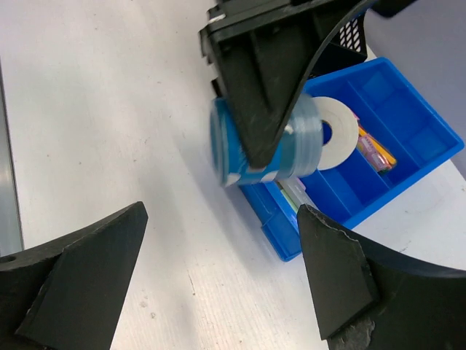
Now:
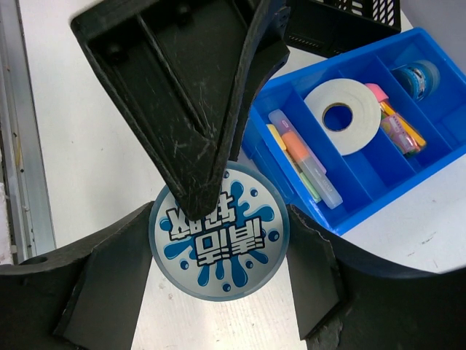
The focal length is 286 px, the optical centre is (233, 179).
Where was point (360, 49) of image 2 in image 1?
[333, 74]
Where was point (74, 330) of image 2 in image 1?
on the gripper
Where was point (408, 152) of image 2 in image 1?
[381, 170]
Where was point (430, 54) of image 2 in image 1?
[395, 81]
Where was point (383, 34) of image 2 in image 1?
[352, 62]
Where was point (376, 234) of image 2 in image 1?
hidden
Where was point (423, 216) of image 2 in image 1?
[397, 230]
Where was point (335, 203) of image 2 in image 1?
hidden
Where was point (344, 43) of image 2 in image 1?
[318, 69]
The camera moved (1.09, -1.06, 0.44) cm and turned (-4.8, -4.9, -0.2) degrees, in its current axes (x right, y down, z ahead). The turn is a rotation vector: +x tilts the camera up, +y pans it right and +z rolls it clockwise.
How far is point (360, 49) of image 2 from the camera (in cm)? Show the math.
Match in image 1: (333, 74)
Lens distortion: small
Corrected for the turn = (333, 74) rotated by (4.8, 4.9, 0.2) degrees = (366, 42)
Shift in y = 42 - 49 = -7 px, too small to triangulate
Depth by eye ≈ 39.9 cm
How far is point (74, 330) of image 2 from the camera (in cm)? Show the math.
Match in image 1: it moves with the camera, so can't triangulate
Depth by eye ≈ 7.0 cm
